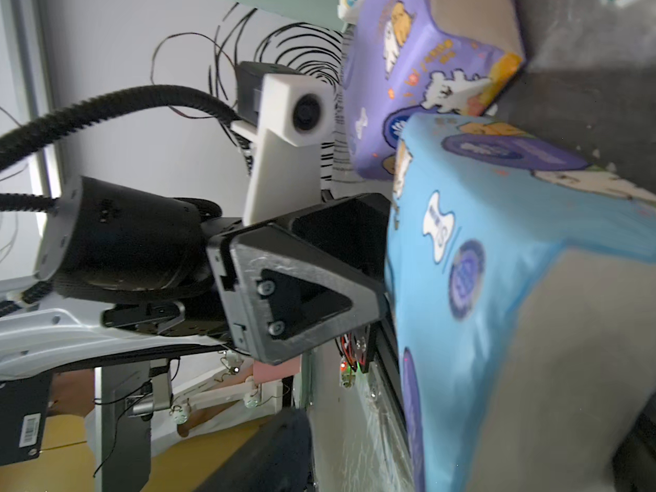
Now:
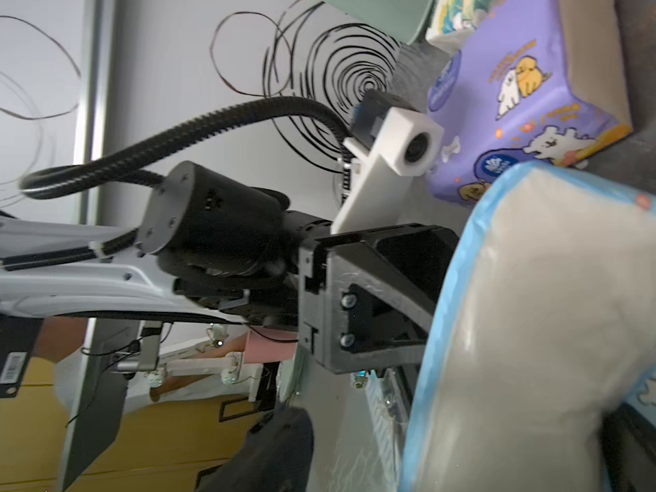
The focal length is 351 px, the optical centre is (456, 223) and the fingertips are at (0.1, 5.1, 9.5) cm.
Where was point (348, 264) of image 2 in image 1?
[252, 249]
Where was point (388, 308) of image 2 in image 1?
[314, 287]
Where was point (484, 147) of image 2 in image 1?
[385, 112]
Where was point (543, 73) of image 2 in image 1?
[410, 15]
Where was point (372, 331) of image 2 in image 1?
[307, 316]
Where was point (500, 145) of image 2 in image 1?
[397, 106]
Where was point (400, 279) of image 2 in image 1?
[314, 253]
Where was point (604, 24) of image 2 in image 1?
out of view
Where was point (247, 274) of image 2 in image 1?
[170, 287]
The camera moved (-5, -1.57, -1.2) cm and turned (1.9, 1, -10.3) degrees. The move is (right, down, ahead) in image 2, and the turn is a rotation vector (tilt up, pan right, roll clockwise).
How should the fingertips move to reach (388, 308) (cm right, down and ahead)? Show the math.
In image 1: (314, 287)
Lens distortion: small
Corrected for the turn = (314, 287) rotated by (-1.9, -1, 10.3) degrees = (296, 272)
Disparity in x = 296 - 388 = -92 px
Pixels from centre = 296 - 456 = -160 px
Depth = (focal length × move right - pixels from centre × move ahead) / disparity = (351 × (-5) - (-160) × (-1.2)) / (-92) = (-1755 - 192) / (-92) = -1947 / (-92) = 21.2 cm
Right of the camera ≈ -4.1 cm
Down from the camera ≈ 4.8 cm
Offset = (right, down, depth) - fingertips = (-4.1, 4.8, 21.2) - (0.1, 5.1, 9.5) = (-4.2, -0.3, 11.7) cm
Between the fingers? no
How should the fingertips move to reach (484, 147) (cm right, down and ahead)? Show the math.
In image 1: (385, 112)
Lens distortion: small
Corrected for the turn = (385, 112) rotated by (-1.9, -1, 10.3) degrees = (399, 113)
Disparity in x = 399 - 484 = -85 px
Pixels from centre = 399 - 456 = -57 px
Depth = (focal length × move right - pixels from centre × move ahead) / disparity = (351 × (-5) - (-57) × (-1.2)) / (-85) = (-1755 - 68.4) / (-85) = -1823.4 / (-85) = 21.5 cm
Right of the camera ≈ 1.7 cm
Down from the camera ≈ -4.3 cm
Offset = (right, down, depth) - fingertips = (1.7, -4.3, 21.5) - (0.1, 5.1, 9.5) = (1.6, -9.4, 12.0) cm
Between the fingers? no
